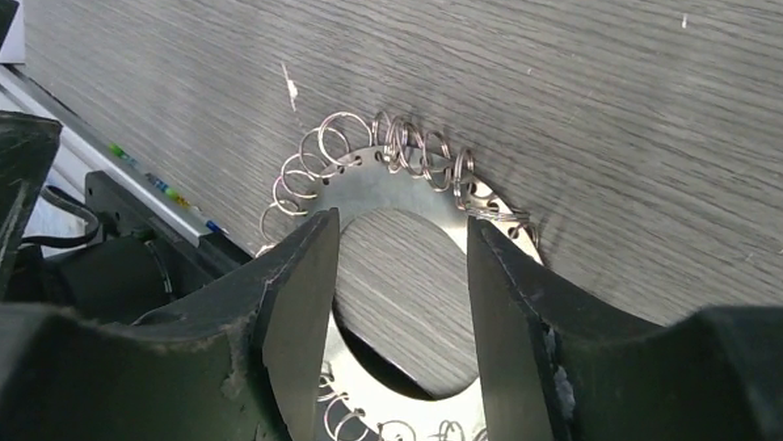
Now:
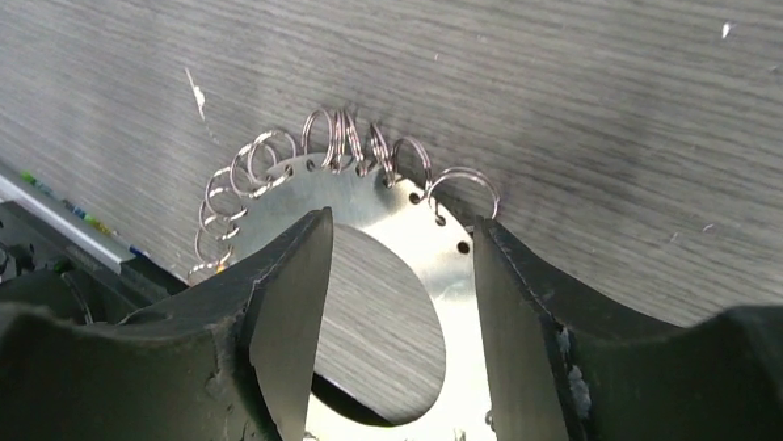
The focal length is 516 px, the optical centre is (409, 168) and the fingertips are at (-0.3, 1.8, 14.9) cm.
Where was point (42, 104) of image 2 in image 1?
[139, 85]
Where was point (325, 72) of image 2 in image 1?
[419, 77]
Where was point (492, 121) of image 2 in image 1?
[578, 134]
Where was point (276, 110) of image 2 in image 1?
[366, 108]
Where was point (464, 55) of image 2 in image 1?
[557, 71]
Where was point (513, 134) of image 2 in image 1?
[598, 148]
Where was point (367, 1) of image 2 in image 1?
[467, 15]
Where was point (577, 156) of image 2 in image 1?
[659, 174]
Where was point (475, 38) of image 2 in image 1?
[569, 57]
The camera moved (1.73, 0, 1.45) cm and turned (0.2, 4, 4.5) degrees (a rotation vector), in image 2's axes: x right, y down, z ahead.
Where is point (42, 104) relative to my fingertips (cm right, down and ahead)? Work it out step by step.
Same point in image 1: (139, 85)
Lens distortion: small
With the camera's turn undone = (139, 85) rotated by (-0.2, -4, -4.5) degrees = (86, 107)
Shift in x = 86 − 42 = 44 px
Pixels from centre = 86 − 409 = -323 px
Depth = (focal length × move right − pixels from centre × move ahead) ÷ shift = (516 × 1.73 − (-323) × 1.45) ÷ 44 = (892.68 − (-468.35)) ÷ 44 = 1361.03 ÷ 44 = 30.9 cm
Right of the camera ≈ -22.3 cm
Down from the camera ≈ -3.9 cm
From the fingertips = (right, down, depth) − fingertips = (-22.3, -3.9, 30.9) − (-0.3, 1.8, 14.9) = (-22.0, -5.7, 16.0) cm
Would closing now pinch that exact spot? no
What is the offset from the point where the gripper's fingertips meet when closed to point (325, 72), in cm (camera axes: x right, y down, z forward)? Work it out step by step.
Same point in image 1: (419, 77)
Lens distortion: small
With the camera's turn undone = (419, 77) rotated by (-0.2, -4, -4.5) degrees = (376, 80)
Shift in x = 376 − 325 = 51 px
Pixels from centre = 376 − 409 = -33 px
Depth = (focal length × move right − pixels from centre × move ahead) ÷ shift = (516 × 1.73 − (-33) × 1.45) ÷ 51 = (892.68 − (-47.85)) ÷ 51 = 940.53 ÷ 51 = 18.4 cm
Right of the camera = (x − centre x) × depth ÷ focal length = (325 − 409) × 18.4 ÷ 516 = -3.0 cm
Down from the camera = (y − centre y) × depth ÷ focal length = (72 − 168) × 18.4 ÷ 516 = -3.4 cm
From the fingertips = (right, down, depth) − fingertips = (-3.0, -3.4, 18.4) − (-0.3, 1.8, 14.9) = (-2.7, -5.2, 3.5) cm
Would closing now pinch that exact spot? no
